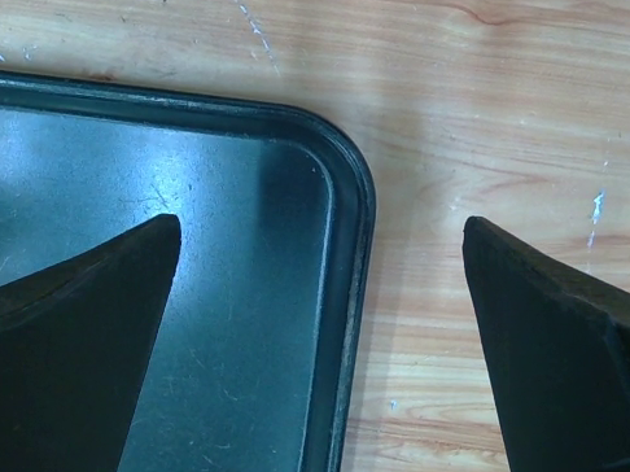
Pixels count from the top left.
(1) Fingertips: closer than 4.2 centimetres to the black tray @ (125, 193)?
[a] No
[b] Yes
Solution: a
